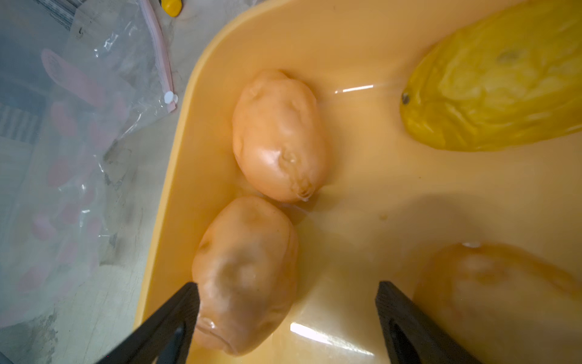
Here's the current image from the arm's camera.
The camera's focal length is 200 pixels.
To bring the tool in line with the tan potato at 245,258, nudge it left.
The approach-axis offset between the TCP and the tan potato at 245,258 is 2.3 centimeters.
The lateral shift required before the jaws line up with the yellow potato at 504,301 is 7.3 centimeters to the right.
